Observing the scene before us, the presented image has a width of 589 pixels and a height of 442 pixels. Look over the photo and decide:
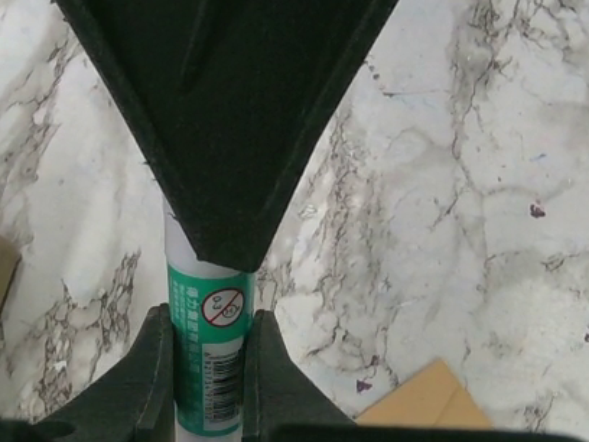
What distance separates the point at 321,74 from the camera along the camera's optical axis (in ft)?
0.303

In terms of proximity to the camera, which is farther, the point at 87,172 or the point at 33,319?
the point at 87,172

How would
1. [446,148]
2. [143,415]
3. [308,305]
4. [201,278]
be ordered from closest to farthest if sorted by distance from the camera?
[143,415], [201,278], [308,305], [446,148]

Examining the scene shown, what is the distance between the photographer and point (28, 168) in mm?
406

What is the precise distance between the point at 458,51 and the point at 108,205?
0.265 meters

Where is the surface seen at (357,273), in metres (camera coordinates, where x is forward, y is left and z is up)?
(0.364, -0.039, -0.034)

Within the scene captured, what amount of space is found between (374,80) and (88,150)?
0.210m

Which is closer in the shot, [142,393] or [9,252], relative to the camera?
[142,393]

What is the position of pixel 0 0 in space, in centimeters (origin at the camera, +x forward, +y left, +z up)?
(45.4, 24.2, 18.2)

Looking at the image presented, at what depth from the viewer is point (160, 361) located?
0.102 meters

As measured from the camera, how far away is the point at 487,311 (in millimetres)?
351

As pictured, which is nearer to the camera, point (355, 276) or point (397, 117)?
point (355, 276)

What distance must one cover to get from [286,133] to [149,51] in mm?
26

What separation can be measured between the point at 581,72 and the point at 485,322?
179 mm

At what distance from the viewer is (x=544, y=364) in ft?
1.112

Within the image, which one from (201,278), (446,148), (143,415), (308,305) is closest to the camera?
(143,415)

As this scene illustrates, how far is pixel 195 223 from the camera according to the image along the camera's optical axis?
103 millimetres

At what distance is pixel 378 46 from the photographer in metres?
0.411

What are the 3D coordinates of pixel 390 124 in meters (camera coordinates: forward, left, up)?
(0.392, -0.064, 0.064)

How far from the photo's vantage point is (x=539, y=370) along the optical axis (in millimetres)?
338

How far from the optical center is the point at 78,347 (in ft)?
1.190

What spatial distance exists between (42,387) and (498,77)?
1.209ft
